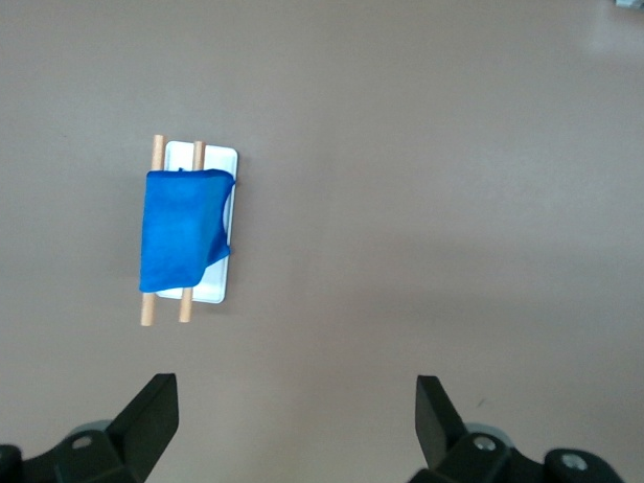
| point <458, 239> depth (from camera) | 64.8 centimeters. |
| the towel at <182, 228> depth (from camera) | 51.4 centimeters. |
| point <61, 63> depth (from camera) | 59.8 centimeters. |
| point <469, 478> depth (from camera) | 9.3 centimeters. |
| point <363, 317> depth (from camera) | 65.9 centimeters. |
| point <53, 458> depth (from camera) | 10.3 centimeters. |
